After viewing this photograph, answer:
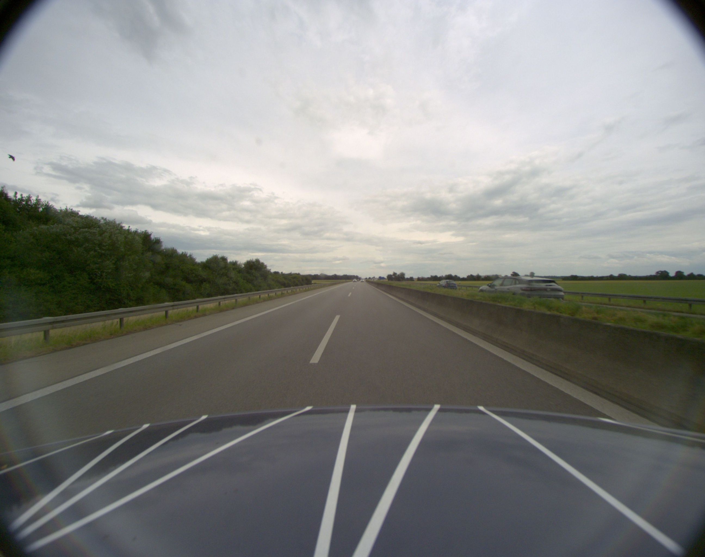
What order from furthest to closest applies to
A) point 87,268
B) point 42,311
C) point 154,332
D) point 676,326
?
point 87,268 > point 42,311 > point 154,332 > point 676,326

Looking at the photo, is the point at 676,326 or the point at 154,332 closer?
the point at 676,326

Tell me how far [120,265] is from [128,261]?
89cm

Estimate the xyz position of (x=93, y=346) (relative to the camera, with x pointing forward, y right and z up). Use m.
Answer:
(6.76, -7.10, -1.78)

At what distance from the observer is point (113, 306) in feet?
87.4

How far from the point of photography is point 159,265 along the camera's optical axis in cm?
3743

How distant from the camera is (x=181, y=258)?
4680 centimetres

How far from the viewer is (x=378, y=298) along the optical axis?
19.5 meters

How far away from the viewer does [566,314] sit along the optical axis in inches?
196

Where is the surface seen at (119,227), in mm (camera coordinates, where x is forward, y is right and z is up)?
(27343, -25875, 5954)

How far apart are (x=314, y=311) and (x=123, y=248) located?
27345 millimetres

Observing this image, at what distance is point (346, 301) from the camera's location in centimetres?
1817

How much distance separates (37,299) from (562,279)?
35.7 metres

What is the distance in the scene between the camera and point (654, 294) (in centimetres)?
685

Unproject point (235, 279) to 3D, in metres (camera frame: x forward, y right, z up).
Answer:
(52.76, -25.30, 0.26)

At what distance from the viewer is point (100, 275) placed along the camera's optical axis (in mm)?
25407

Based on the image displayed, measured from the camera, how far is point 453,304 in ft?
28.3

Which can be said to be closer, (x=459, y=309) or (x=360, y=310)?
(x=459, y=309)

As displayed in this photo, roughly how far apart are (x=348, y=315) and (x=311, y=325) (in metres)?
2.57

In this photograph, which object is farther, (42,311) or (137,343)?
(42,311)

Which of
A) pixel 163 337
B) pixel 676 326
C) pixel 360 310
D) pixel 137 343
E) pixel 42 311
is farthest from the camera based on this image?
pixel 42 311

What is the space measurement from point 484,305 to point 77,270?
36.6 metres

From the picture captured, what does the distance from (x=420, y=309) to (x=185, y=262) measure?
48.2 metres
